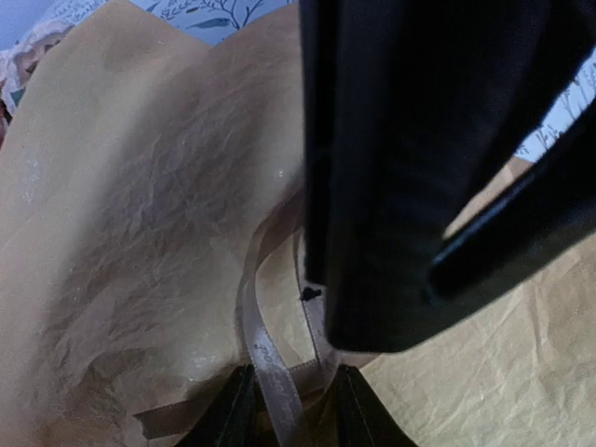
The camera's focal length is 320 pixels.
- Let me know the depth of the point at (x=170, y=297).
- 10.1 cm
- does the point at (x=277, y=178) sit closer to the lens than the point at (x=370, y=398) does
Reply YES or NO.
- NO
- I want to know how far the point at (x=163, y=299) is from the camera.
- 10.1 cm
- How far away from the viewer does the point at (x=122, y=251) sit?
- 10.7 cm
